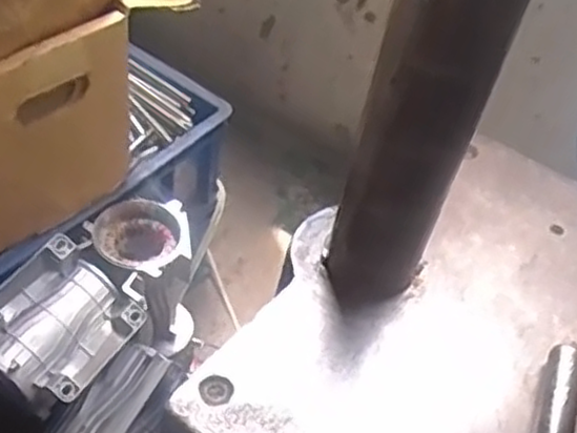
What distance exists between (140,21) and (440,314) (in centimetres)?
92.8

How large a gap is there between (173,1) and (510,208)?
1.182ft

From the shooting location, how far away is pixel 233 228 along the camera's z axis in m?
1.155

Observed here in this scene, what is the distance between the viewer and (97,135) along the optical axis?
72.3 centimetres

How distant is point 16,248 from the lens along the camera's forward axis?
72.2cm

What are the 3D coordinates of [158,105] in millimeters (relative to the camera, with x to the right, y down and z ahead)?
(-158, -131, 900)

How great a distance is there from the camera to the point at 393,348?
1.701ft

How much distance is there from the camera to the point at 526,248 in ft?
1.951

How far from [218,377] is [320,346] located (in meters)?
0.075

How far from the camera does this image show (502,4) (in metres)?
0.399

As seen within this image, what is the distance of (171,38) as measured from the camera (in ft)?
4.391

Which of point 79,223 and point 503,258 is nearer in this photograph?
point 503,258

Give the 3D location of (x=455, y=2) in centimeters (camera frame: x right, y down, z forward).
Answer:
(8.0, -10.4, 39.9)

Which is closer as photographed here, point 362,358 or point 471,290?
point 362,358

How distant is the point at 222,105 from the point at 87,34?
11.14 inches

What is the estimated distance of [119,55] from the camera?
69.4cm

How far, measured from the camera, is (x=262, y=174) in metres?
1.234

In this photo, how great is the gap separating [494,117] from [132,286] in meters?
0.563

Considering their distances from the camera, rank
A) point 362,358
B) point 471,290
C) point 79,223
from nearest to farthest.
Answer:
point 362,358 → point 471,290 → point 79,223

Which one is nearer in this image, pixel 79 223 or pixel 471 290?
pixel 471 290

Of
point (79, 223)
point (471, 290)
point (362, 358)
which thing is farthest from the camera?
point (79, 223)

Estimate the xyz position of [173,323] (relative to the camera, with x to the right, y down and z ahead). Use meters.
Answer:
(-0.133, 0.124, 0.850)
